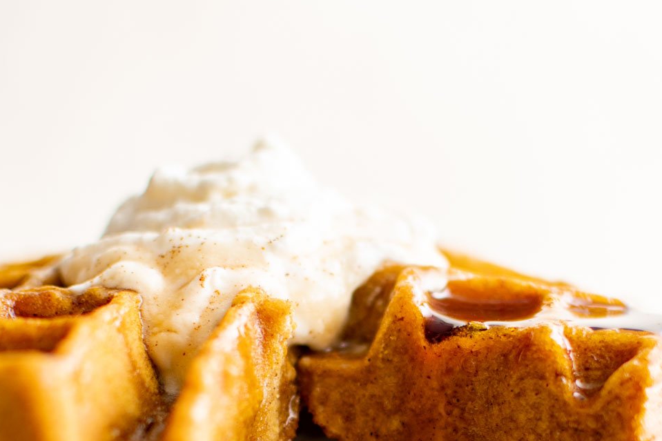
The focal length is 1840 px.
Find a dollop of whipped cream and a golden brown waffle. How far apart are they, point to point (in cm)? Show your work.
Dollop of whipped cream: pixel (244, 250), depth ≈ 30.8 cm
Golden brown waffle: pixel (519, 402), depth ≈ 28.7 cm
Offset in the image plane ≈ 5.1 cm
Depth offset = 30.8 − 28.7 = 2.1 cm
Total distance = √(offset in the image plane² + depth offset²) = √(5.1² + 2.1²) = 5.5 cm
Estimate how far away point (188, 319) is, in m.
0.291
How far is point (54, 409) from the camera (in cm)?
25.1
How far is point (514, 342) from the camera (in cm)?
28.7
